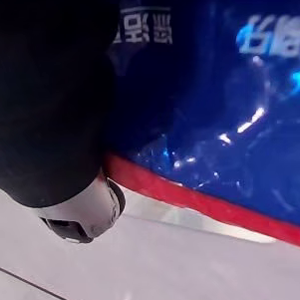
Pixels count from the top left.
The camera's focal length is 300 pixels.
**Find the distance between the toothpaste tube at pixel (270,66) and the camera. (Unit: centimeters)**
approx. 8 centimeters

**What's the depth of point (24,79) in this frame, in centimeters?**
approx. 6 centimeters

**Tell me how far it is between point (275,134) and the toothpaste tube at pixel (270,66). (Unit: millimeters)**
approx. 17 millimeters

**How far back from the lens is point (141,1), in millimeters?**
approx. 73 millimeters

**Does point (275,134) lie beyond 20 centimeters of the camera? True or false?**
false

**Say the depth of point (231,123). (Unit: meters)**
approx. 0.07 meters

